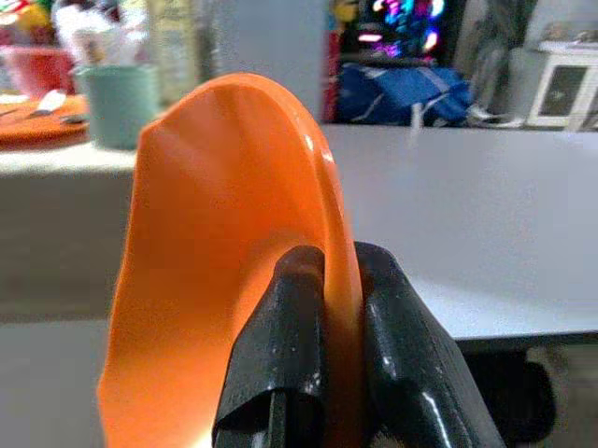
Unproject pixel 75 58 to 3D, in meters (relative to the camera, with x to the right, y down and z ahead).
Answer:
(-0.334, -0.242, 0.555)

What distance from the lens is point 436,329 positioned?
62mm

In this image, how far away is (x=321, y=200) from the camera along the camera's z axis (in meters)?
0.07

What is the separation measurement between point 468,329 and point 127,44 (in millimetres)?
598

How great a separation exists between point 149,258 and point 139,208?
2.5 cm

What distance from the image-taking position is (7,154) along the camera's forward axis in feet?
1.22

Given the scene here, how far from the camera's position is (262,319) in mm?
64

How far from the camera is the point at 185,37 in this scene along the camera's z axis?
23.09 inches

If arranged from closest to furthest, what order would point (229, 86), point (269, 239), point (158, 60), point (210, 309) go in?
point (229, 86) < point (269, 239) < point (210, 309) < point (158, 60)

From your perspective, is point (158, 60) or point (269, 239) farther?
point (158, 60)

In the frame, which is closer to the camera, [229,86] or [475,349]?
[229,86]

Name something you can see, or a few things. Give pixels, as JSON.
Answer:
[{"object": "orange plate", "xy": [224, 261]}]

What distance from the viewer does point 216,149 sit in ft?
0.47

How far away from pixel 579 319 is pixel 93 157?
46.5 centimetres

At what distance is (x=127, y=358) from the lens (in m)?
0.18

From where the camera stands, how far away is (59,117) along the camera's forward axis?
489 mm

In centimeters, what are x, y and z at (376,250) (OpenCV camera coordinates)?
(1.5, 0.6, 8.0)

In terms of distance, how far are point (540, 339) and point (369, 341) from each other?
11.72 inches
